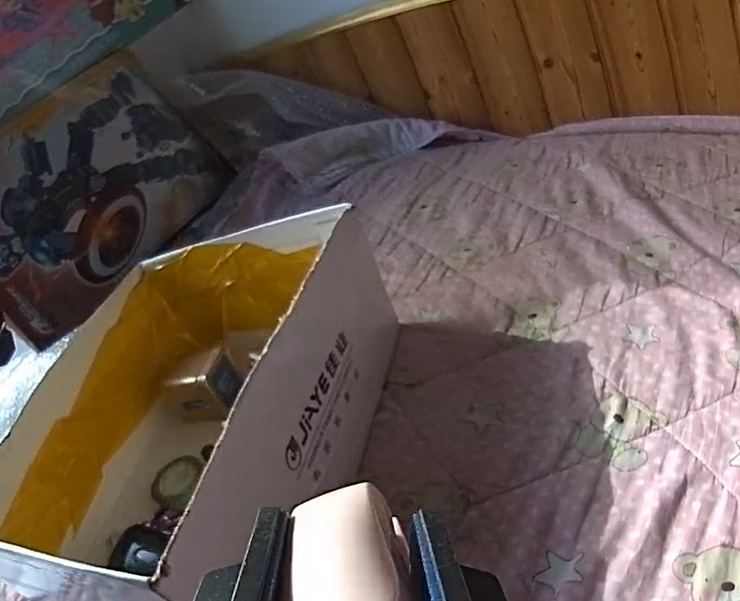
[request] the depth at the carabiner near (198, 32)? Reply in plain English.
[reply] I can't find the carabiner in this picture.
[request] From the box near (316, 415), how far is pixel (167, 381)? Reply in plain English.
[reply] About 207 millimeters.
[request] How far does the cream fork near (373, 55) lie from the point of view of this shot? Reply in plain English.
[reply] There isn't a cream fork in this view.
